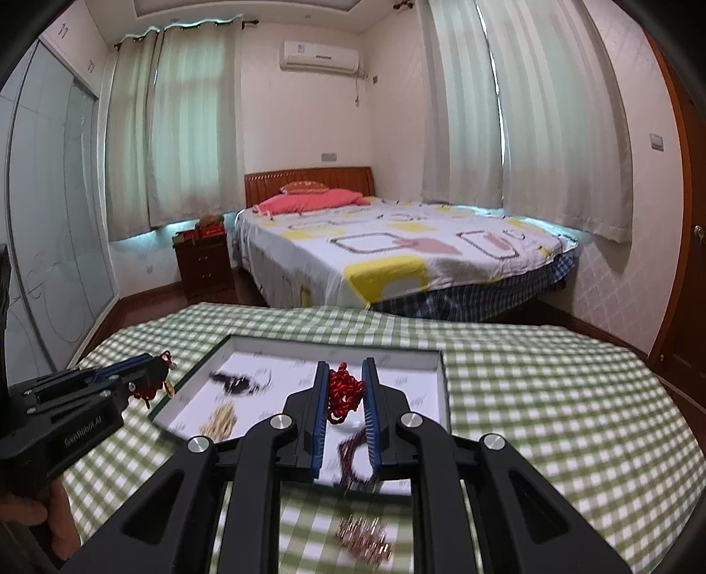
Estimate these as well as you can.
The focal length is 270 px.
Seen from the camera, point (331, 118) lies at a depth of 233.1 cm.
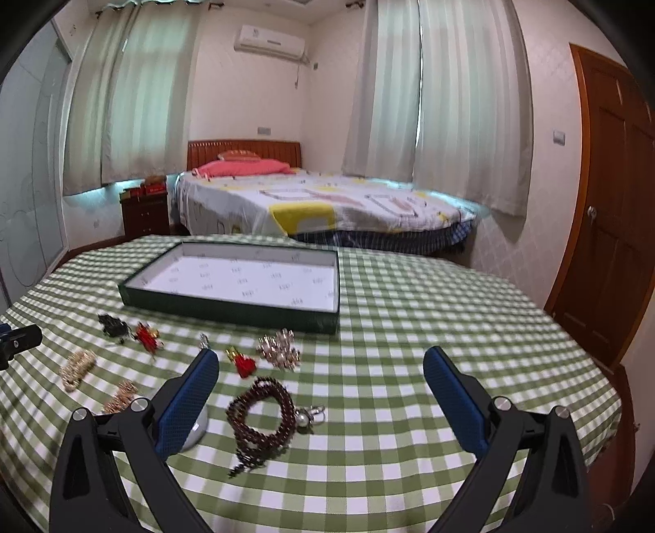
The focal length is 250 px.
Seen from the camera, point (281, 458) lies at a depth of 15.3 cm.
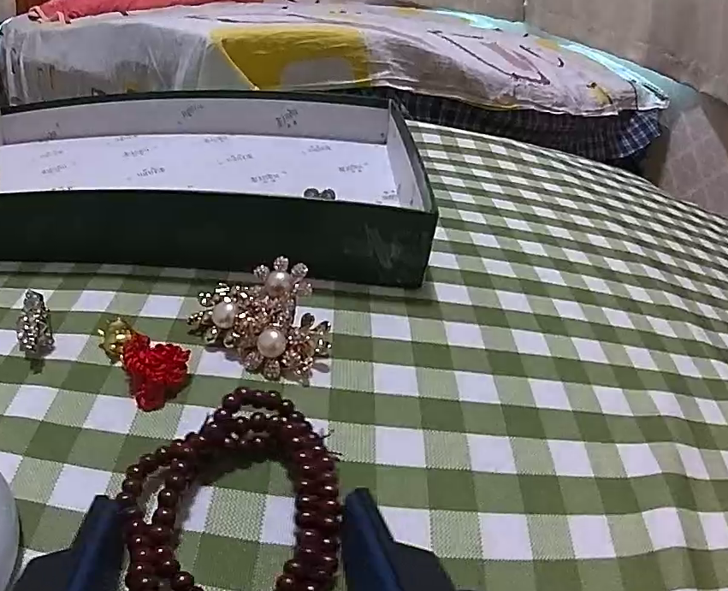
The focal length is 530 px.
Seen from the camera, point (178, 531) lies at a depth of 11.0 cm.
